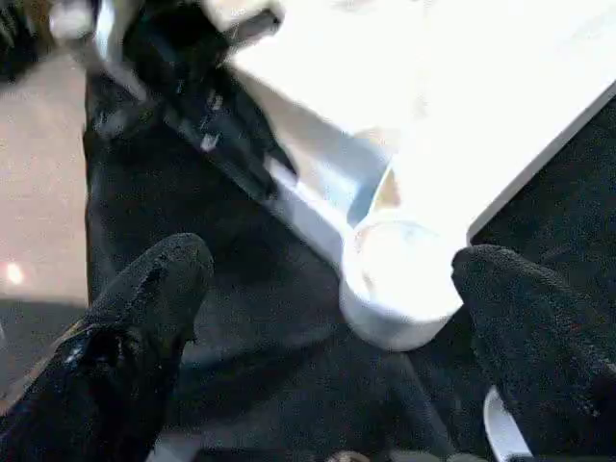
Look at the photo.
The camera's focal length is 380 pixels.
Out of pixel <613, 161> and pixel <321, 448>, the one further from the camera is pixel <613, 161>.
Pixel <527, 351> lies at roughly 2.8 inches from the camera.
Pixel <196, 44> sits 6.2 inches from the camera.
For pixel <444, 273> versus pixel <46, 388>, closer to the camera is pixel <46, 388>.
